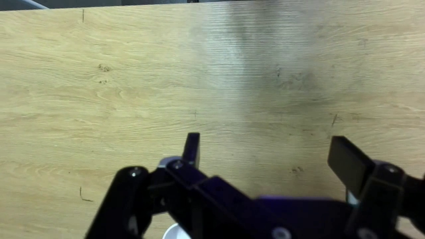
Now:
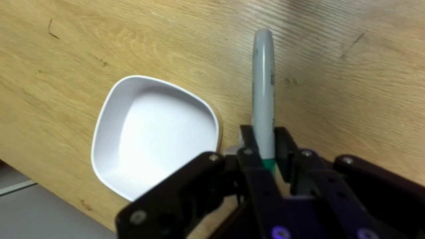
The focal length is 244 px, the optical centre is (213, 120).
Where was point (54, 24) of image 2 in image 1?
[84, 190]
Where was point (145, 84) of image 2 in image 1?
hidden
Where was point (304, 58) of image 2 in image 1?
[300, 148]
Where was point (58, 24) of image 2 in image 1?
[88, 189]
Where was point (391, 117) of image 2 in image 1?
hidden
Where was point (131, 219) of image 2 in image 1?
on the gripper
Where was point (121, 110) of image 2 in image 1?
out of view
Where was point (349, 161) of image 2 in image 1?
on the gripper
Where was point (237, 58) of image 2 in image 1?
[247, 166]
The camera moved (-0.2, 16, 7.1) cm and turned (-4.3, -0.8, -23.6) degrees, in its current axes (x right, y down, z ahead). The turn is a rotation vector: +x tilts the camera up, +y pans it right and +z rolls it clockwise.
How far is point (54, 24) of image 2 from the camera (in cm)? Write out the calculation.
Same point in image 1: (84, 190)
Lens distortion: small
Without the rotation = (84, 190) rotated by (4.3, 0.8, 23.6) degrees = (76, 115)
Parallax in y = 115 − 24 = 91 px
Pixels from centre = 115 − 120 = -5 px
Depth = (focal length × move down − pixels from centre × move ahead) ÷ parallax = (244 × 16 − (-5) × 7.1) ÷ 91 = (3904 − (-35.5)) ÷ 91 = 3939.5 ÷ 91 = 43.3 cm
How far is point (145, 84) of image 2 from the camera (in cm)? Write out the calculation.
Same point in image 1: hidden, so can't triangulate
Depth by eye ≈ 36.9 cm
